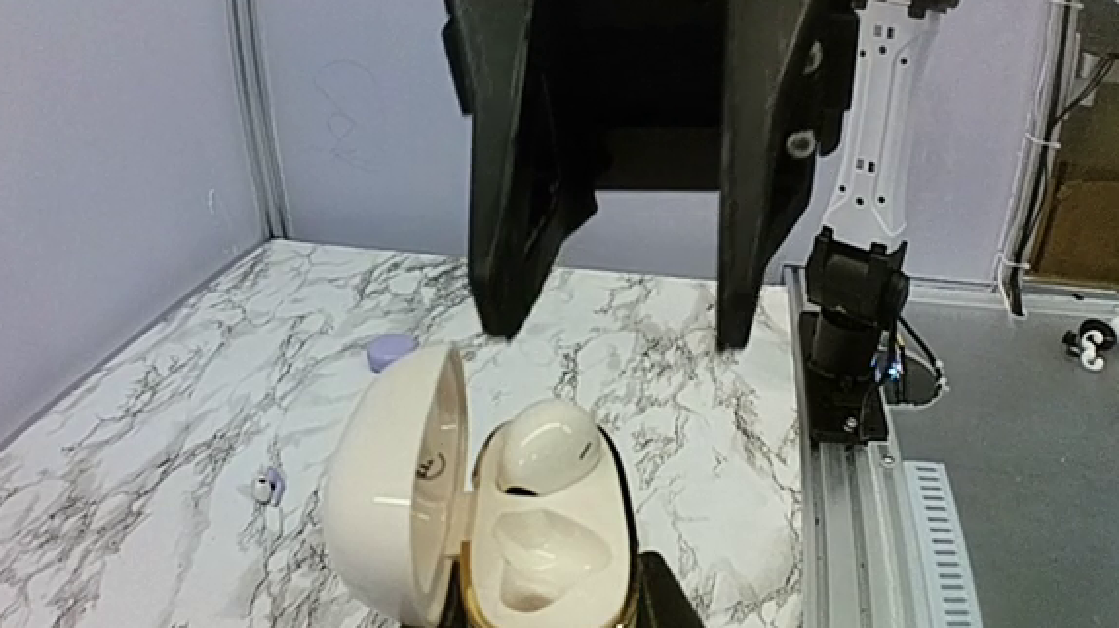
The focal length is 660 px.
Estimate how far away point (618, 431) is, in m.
0.522
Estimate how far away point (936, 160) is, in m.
0.663
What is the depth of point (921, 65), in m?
0.430
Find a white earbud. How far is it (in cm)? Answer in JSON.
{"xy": [554, 441], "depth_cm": 9.4}
